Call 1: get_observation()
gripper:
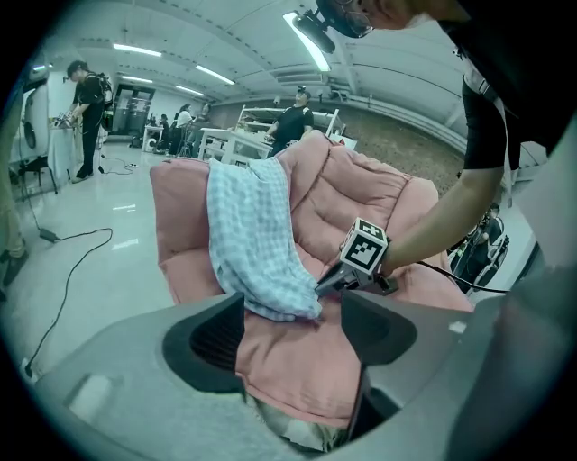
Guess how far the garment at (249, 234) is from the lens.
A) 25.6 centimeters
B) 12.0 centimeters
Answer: A)
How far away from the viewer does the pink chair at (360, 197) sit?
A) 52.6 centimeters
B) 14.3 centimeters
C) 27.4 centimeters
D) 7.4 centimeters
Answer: A)
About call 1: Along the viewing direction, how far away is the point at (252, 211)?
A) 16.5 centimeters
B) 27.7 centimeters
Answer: B)
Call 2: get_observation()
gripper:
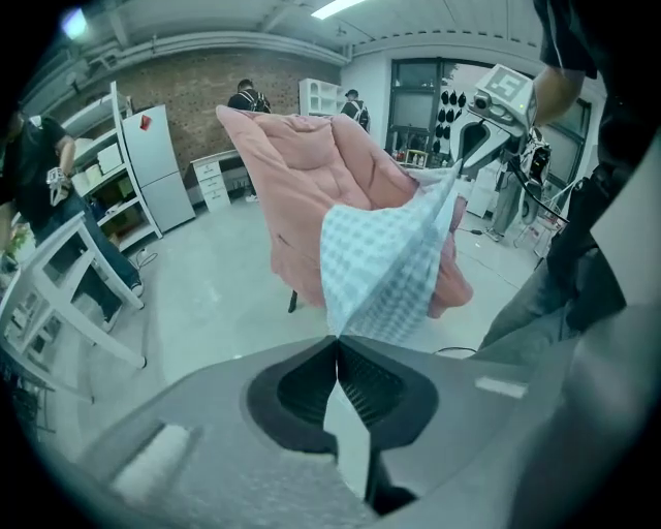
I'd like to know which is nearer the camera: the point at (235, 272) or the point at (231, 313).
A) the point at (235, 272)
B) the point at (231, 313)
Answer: B)
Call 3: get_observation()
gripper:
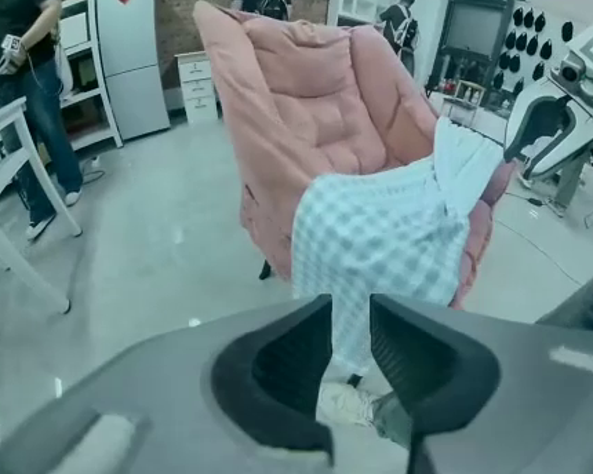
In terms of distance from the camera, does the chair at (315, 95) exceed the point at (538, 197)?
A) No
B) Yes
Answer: A)
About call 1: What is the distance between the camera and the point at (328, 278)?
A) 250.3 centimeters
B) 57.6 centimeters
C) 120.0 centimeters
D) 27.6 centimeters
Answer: D)
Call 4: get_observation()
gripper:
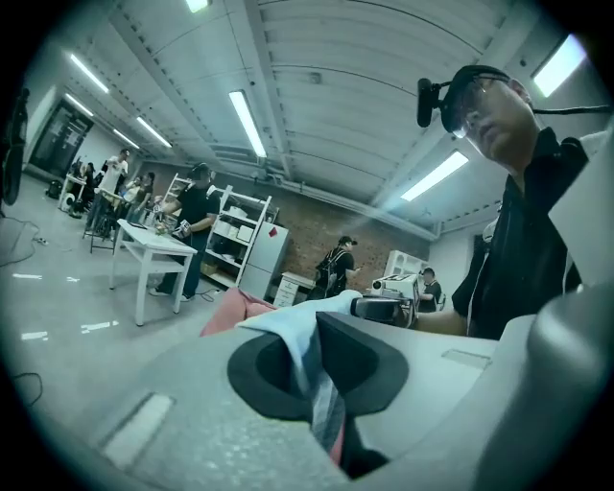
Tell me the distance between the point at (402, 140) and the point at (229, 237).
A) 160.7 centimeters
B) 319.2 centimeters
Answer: B)
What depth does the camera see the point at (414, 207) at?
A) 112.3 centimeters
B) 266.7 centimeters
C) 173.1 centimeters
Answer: B)
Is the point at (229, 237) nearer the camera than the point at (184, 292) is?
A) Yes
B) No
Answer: B)
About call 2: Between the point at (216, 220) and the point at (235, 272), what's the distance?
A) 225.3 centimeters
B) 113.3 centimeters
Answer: B)
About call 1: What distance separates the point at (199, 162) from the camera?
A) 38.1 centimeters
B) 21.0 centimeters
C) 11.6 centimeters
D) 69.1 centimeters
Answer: B)
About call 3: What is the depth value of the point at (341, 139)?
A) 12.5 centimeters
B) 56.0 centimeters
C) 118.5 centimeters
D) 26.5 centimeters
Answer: B)
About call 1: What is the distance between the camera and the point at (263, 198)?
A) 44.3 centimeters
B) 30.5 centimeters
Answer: B)
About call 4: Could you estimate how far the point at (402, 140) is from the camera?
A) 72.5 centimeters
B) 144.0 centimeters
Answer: B)
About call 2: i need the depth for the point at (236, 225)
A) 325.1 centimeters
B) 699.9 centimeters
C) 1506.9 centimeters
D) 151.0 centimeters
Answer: D)
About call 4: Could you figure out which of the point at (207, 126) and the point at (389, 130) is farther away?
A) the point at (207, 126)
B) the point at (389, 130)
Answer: A)
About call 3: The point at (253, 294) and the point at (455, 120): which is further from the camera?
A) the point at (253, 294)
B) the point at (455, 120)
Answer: B)
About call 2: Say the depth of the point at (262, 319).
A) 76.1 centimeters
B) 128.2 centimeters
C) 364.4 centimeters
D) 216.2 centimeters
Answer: A)
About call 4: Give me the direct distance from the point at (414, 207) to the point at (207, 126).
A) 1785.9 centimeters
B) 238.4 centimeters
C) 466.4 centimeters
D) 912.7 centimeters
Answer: C)
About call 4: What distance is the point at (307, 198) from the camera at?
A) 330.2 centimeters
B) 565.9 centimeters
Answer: A)
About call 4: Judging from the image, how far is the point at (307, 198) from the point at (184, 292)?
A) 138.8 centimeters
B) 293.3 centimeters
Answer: B)
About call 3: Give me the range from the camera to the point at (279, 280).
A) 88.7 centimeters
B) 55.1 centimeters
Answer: A)
